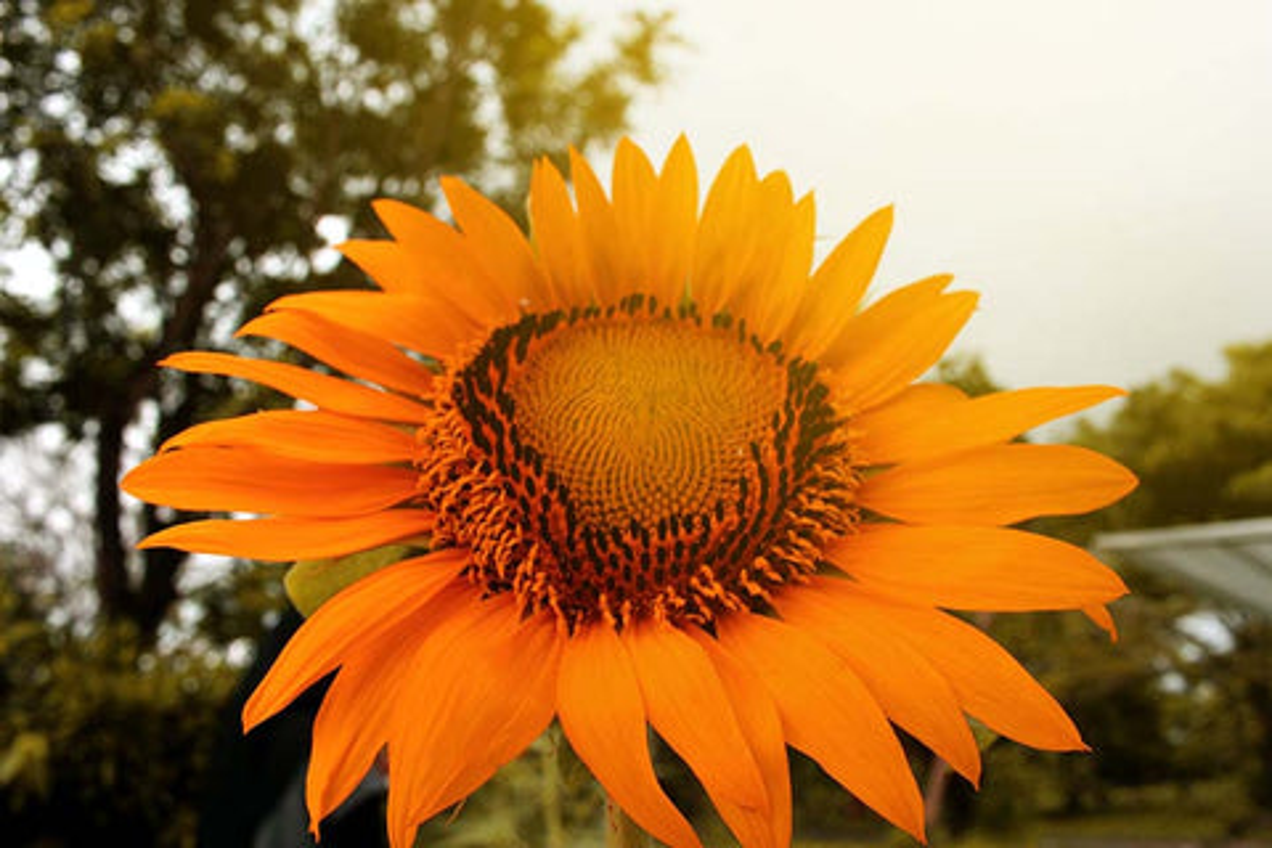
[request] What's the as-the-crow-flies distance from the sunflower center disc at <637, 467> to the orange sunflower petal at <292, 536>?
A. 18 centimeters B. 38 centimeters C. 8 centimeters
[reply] C. 8 centimeters
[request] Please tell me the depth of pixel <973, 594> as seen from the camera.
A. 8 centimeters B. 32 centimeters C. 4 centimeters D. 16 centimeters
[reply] B. 32 centimeters
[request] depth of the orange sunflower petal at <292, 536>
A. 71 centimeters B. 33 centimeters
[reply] B. 33 centimeters
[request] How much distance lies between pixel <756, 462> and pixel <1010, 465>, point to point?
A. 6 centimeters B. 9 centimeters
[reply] A. 6 centimeters
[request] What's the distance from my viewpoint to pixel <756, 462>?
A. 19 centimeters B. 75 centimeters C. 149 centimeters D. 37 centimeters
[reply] D. 37 centimeters
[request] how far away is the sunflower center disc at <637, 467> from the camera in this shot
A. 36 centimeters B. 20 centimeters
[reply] A. 36 centimeters
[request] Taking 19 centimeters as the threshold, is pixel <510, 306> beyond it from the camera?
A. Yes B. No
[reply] A. Yes
